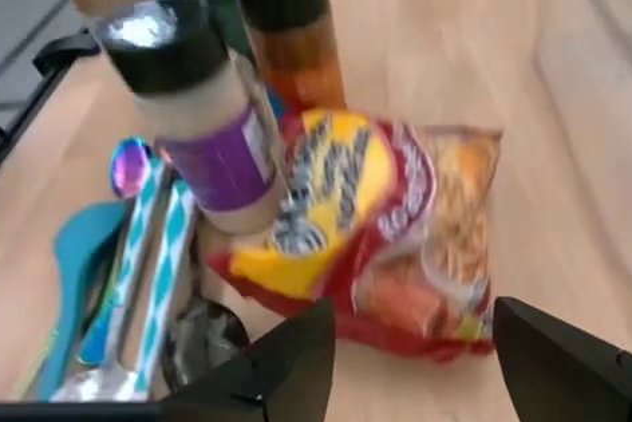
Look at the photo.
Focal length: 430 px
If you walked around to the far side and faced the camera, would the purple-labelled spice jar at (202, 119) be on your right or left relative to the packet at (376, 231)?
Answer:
right
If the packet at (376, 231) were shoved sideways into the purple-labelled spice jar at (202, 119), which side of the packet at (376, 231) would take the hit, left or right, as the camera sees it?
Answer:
left
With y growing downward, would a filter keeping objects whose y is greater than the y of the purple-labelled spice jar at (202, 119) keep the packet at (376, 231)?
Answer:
yes
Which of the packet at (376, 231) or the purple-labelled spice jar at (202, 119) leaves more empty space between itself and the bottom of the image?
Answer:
the purple-labelled spice jar
